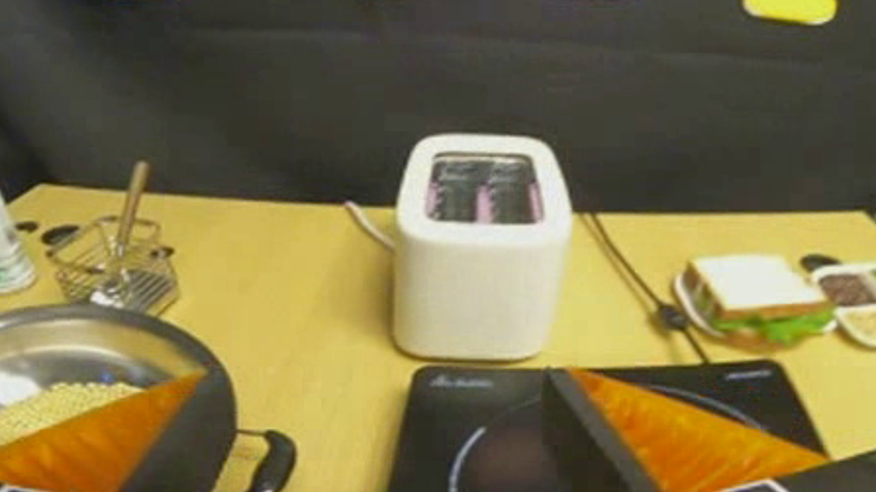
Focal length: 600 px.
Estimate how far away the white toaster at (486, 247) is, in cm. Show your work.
True span ≈ 11.7 cm
Edge pixels: (392, 247), (569, 247)
Span in pixels = 569 − 392 = 177 px
Distance from the camera = focal length × true span ÷ span in pixels = 600 × 11.7 ÷ 177 = 39.7 cm
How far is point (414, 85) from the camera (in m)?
0.707
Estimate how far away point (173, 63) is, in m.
0.723
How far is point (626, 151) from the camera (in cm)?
72.1
